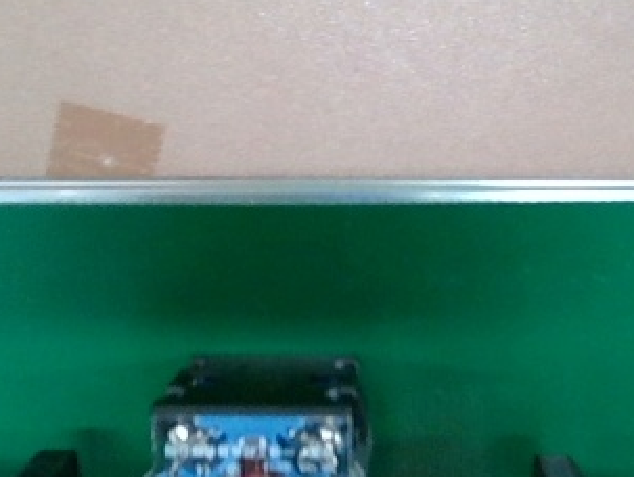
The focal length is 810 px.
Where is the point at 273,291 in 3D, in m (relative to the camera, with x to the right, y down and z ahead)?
(-0.008, 0.010, 0.152)

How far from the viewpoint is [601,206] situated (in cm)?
14.4

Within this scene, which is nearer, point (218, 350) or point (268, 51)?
point (218, 350)

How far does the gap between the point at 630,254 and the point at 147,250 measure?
89mm

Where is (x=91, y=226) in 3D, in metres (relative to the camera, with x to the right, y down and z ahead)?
(-0.042, -0.002, 0.153)

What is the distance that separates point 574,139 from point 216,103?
9.6 centimetres

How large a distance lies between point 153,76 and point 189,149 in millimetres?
22

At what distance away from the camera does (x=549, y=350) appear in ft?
0.49

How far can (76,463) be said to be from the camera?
0.508ft

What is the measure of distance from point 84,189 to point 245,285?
0.117ft

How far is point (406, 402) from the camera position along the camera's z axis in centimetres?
15.4

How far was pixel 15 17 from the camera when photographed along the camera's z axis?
0.712 feet

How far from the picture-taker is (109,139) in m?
0.22

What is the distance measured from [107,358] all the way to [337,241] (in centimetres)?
4.9

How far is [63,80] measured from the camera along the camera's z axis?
21.9 cm

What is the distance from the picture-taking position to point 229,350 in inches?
6.10

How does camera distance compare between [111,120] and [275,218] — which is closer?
[275,218]

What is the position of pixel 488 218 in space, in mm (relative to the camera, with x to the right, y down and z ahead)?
(31, -4, 146)

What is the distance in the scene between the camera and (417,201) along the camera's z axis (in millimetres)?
147
